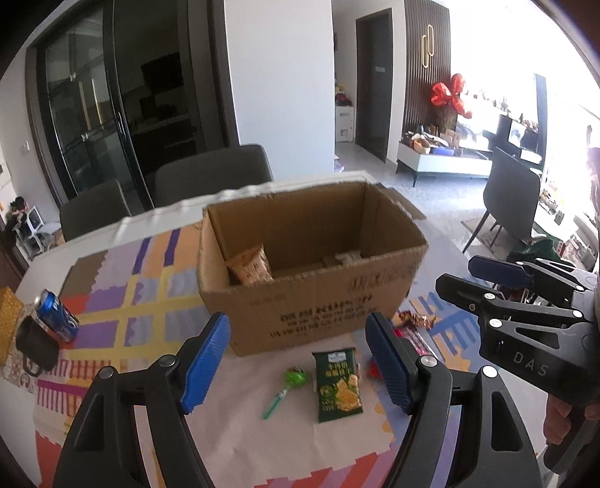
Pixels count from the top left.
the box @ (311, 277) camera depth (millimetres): 193
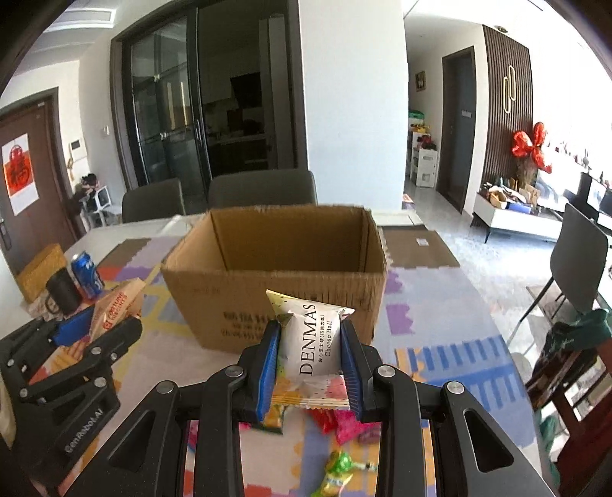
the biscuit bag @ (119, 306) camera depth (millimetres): 115
